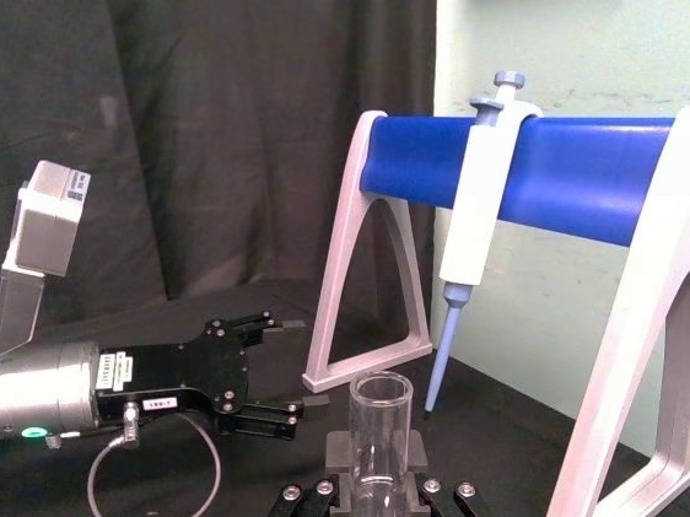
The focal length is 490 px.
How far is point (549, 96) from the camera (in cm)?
70.0
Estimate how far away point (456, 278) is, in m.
0.324
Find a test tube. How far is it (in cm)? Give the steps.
Location: (381, 453)
Edges: (349, 458), (408, 458)
Apparent size = 408 - 349 = 59 px
Real size ≈ 1.8 cm
Distance from the camera = focal length · real size / apparent size = 490 · 1.8 / 59 = 14.9 cm
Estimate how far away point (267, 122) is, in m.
0.745
